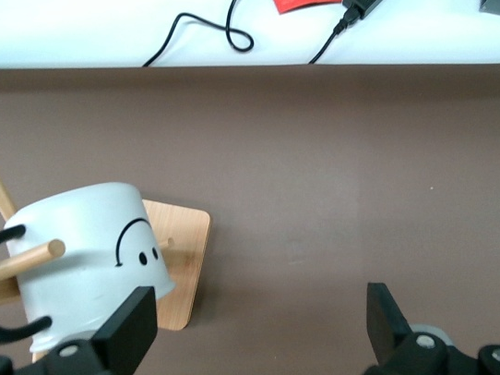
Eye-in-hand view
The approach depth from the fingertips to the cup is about 6.5 cm.
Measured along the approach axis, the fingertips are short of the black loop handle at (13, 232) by 5.3 cm.
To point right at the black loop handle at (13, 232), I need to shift 15.6 cm left and 1.2 cm up.
